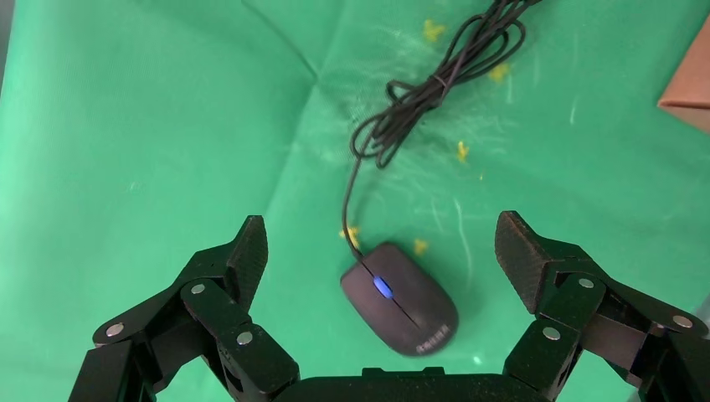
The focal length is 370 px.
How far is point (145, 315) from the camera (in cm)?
9.1
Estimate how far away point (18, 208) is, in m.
0.222
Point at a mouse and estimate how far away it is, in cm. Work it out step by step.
Pixel: (400, 300)
Opposite edges: (372, 329), (430, 276)
Span in pixels = sqrt((430 - 372)^2 + (329 - 276)^2) = 79 px
Real span: about 6.1 cm
Distance from the camera = focal length * real span / span in pixels = 370 * 6.1 / 79 = 28.6 cm
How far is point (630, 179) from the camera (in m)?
0.304
